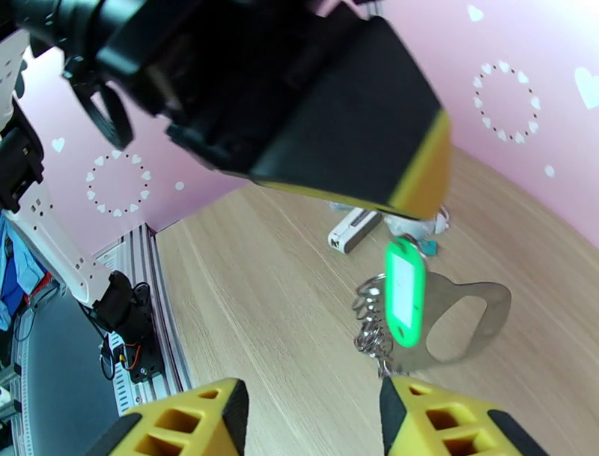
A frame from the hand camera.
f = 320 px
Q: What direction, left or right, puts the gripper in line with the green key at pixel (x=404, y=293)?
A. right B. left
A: A
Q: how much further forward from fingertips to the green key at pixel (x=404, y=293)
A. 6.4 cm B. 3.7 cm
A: B
